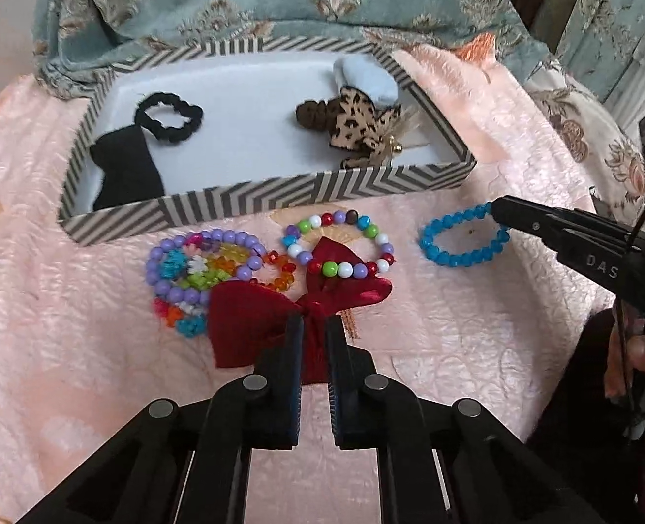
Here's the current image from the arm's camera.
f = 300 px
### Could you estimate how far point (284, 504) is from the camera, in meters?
0.130 meters

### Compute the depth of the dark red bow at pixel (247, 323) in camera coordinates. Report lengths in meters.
0.149 meters

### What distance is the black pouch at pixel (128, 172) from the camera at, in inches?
7.0 inches

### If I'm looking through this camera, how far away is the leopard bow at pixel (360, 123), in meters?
0.204 meters

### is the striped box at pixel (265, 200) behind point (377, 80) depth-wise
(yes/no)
no

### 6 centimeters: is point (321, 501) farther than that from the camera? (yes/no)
yes

